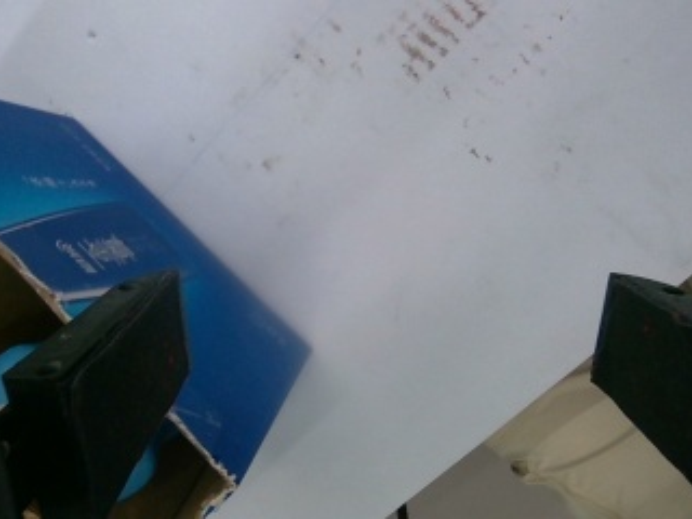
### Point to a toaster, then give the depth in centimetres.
I don't see any toaster in this image.

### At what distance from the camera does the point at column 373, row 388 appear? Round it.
36 cm.

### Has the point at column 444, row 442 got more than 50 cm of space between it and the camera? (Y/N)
N

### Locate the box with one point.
column 100, row 249

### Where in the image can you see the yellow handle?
I can't see the yellow handle here.

